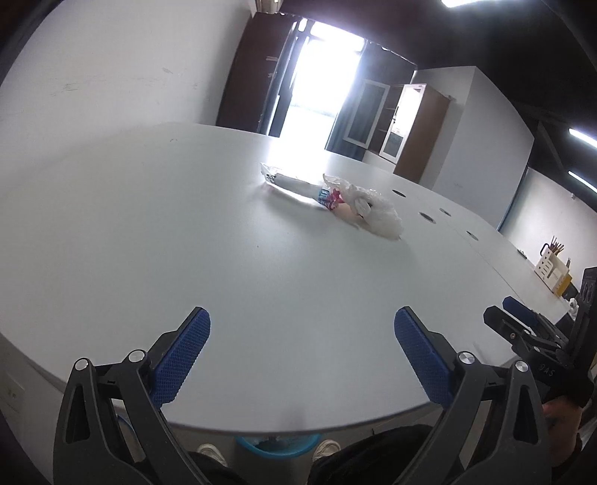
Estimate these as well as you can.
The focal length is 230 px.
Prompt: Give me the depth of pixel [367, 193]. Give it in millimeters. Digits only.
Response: 383

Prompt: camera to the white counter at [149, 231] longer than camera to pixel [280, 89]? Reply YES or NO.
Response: NO

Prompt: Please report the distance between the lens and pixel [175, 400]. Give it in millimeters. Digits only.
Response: 104

